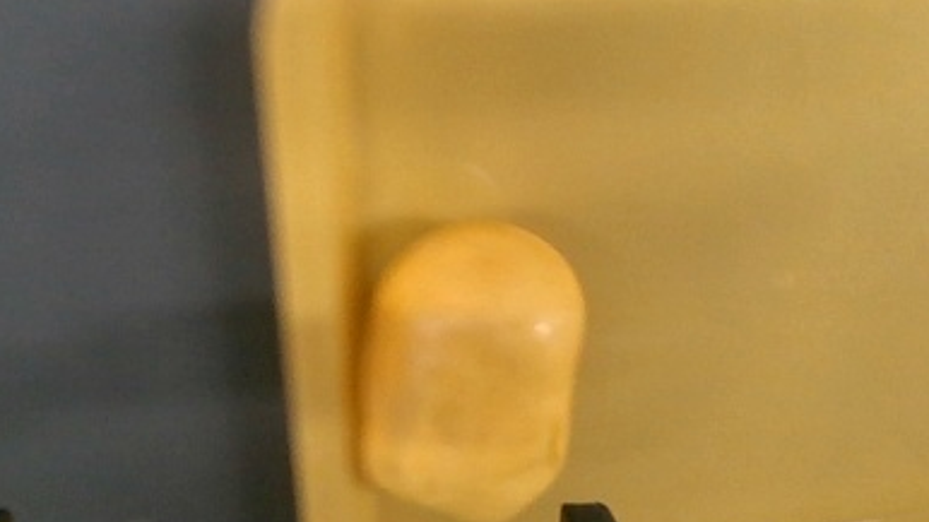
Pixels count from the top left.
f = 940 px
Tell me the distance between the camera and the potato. 9.5 inches
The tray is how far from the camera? 11.0 inches
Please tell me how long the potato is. 3.4 inches
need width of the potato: 2.4 inches
